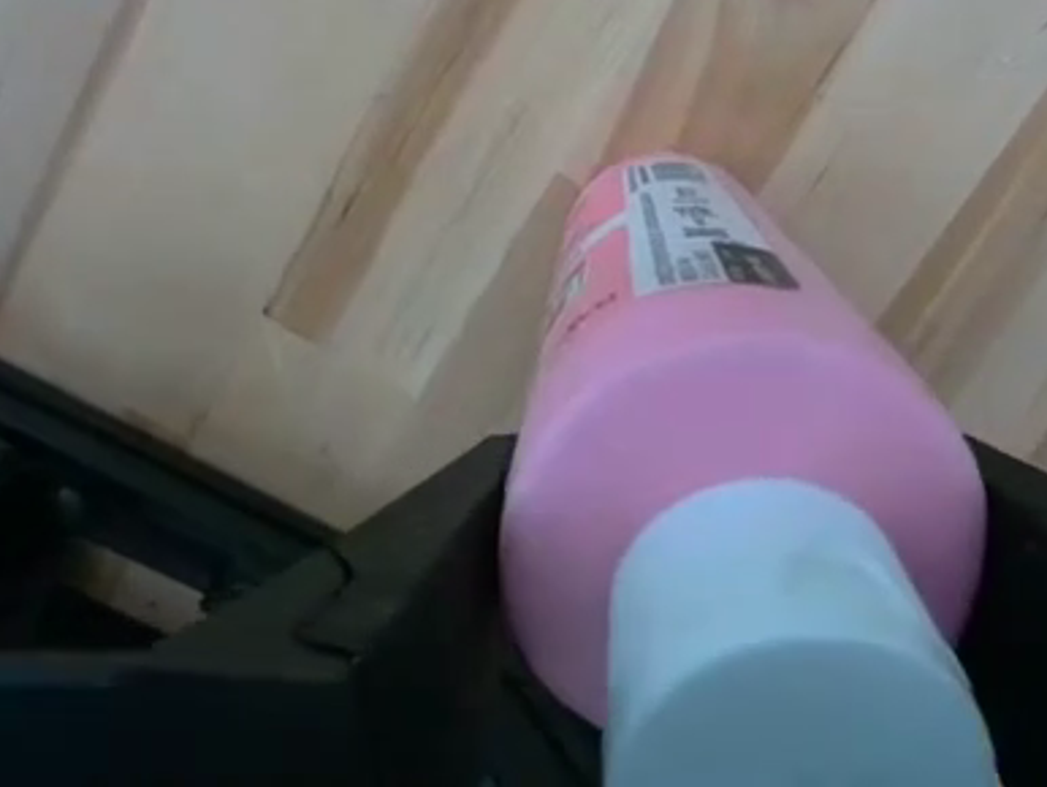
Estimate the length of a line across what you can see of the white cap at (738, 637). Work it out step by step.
Actual size ≈ 2.4 cm
Endpoints: (611, 637), (939, 637)
Apparent size = 939 − 611 = 328 px
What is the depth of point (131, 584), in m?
0.23
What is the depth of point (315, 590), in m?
0.07
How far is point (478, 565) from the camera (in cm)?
8.5
